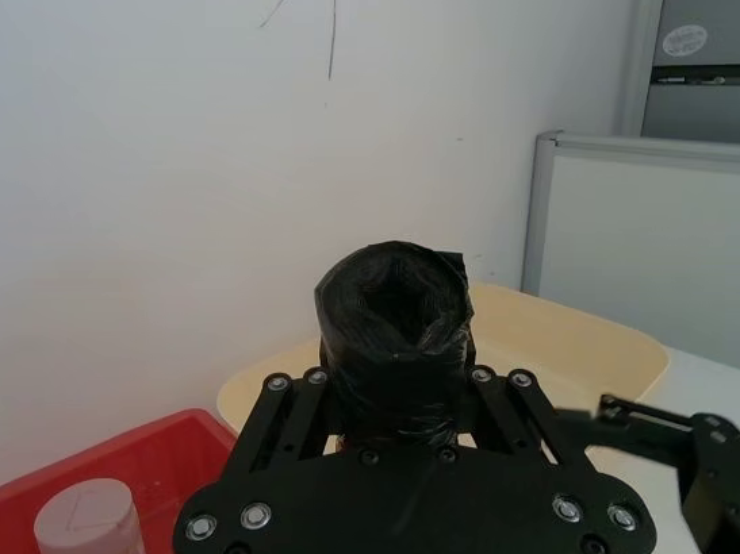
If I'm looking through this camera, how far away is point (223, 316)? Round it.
about 48 cm

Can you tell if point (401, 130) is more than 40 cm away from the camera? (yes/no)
yes

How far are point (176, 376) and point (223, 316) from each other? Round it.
about 7 cm

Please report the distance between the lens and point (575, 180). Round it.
about 76 cm

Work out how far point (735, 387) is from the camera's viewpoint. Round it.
about 60 cm

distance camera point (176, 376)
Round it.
about 46 cm

